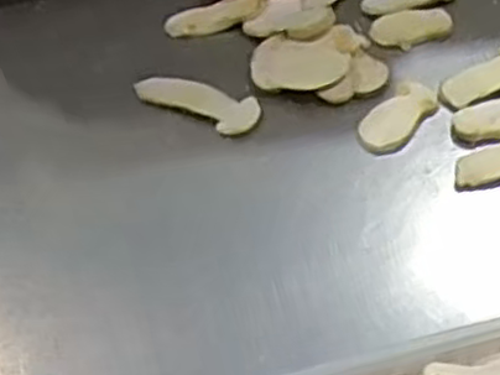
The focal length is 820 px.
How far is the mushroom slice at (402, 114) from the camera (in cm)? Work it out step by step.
Edges: (365, 149), (428, 87)
True size ≈ 4.2 cm
Size in pixels = √((428 - 365)² + (149 - 87)²) = 88 px
Depth = focal length · true size / size in pixels = 820 · 4.2 / 88 = 39.1 cm
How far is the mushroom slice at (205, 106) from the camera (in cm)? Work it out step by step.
Edges: (133, 86), (259, 120)
True size ≈ 6.2 cm
Size in pixels = √((259 - 133)² + (120 - 86)²) = 131 px
Depth = focal length · true size / size in pixels = 820 · 6.2 / 131 = 38.8 cm
